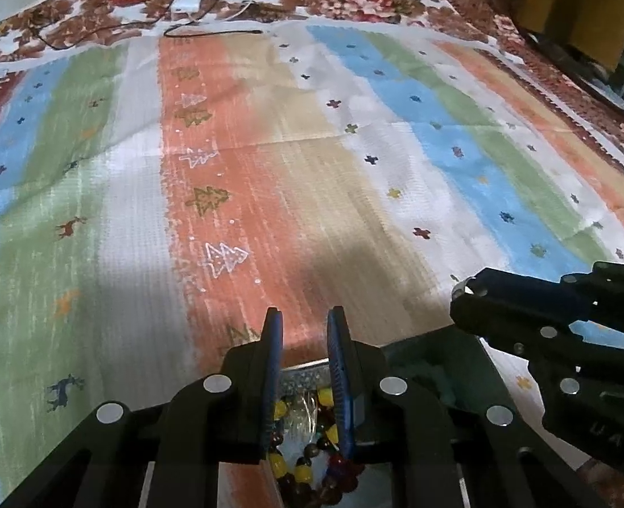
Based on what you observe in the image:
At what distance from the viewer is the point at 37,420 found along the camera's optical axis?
0.169 m

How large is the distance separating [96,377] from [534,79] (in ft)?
3.774

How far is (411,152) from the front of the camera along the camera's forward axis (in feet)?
1.342

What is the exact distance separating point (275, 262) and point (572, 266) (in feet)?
1.126

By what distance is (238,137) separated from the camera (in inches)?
15.08

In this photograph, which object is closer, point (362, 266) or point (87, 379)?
point (87, 379)

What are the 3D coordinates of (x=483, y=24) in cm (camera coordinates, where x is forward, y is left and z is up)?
(87.9, -58.0, 75.3)

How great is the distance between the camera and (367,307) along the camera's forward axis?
27.8cm

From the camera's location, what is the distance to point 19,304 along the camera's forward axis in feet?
0.715

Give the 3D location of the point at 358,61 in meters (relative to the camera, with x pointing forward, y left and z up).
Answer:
(0.570, -0.087, 0.353)

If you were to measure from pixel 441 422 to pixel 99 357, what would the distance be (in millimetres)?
233

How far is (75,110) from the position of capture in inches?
15.01

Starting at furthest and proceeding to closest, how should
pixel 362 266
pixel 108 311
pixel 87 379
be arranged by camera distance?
pixel 362 266 → pixel 108 311 → pixel 87 379

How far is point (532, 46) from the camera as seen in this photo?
88.4cm

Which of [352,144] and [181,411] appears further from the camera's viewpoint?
[352,144]

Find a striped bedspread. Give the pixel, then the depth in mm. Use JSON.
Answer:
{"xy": [242, 155], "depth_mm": 364}

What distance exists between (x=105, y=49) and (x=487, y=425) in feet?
2.466

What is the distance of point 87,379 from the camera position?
7.77 inches
